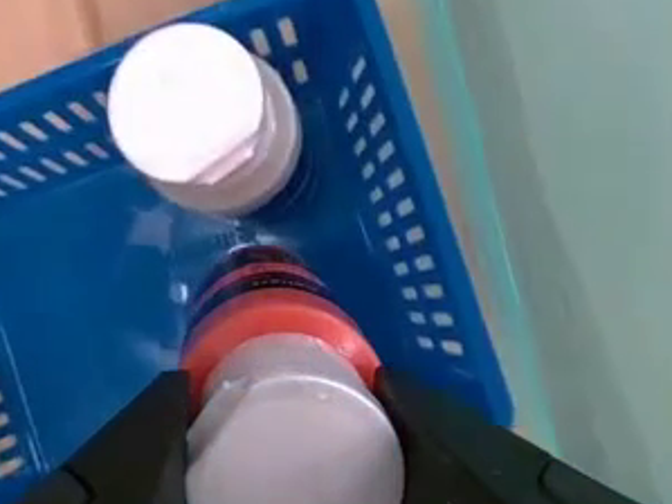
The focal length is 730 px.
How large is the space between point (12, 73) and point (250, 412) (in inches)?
7.19

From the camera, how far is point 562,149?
22.0cm

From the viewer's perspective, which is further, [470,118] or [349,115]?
[470,118]

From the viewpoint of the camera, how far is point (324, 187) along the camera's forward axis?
21.9cm

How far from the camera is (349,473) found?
3.68 inches

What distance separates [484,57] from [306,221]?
6.9 centimetres

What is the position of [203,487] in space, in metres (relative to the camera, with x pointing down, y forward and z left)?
(0.030, 0.090, 0.017)

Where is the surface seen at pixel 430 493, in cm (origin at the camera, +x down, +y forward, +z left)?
(2.9, 9.0, -1.1)

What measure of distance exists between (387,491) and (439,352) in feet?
0.31

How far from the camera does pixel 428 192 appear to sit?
16.4 centimetres

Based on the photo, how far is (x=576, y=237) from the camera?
0.22m

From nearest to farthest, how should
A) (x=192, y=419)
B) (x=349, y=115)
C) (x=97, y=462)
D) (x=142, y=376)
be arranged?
(x=97, y=462), (x=192, y=419), (x=349, y=115), (x=142, y=376)

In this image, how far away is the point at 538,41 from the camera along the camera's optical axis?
22.1 centimetres

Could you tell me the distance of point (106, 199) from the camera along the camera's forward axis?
0.22 metres

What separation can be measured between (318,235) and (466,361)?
68 mm

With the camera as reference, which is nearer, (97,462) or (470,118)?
(97,462)

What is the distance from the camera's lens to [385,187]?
19.0 centimetres

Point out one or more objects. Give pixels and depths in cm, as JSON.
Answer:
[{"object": "white-capped bottle", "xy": [198, 111], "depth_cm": 12.1}, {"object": "red paint bottle", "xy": [266, 320], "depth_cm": 11.3}]
